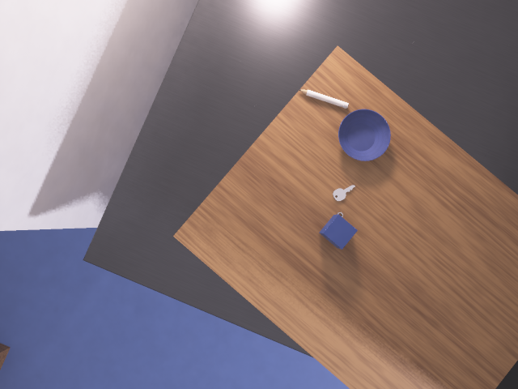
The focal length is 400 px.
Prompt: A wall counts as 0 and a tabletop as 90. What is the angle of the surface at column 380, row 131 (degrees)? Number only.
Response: 51

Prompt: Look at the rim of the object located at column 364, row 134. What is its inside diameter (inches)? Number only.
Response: 3

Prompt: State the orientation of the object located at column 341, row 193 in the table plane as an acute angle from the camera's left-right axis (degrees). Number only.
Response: 29

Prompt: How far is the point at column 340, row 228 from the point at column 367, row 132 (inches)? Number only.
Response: 7

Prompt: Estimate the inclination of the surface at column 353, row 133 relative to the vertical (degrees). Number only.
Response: 89

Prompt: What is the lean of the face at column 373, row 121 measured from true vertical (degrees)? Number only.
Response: 51

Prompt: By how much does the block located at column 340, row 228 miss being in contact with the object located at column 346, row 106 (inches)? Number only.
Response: 7

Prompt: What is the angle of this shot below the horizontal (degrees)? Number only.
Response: 86

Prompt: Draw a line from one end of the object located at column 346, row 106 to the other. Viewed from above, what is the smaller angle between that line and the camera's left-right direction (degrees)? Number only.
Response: 19

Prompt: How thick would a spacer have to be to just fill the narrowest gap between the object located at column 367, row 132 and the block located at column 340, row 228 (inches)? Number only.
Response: 4

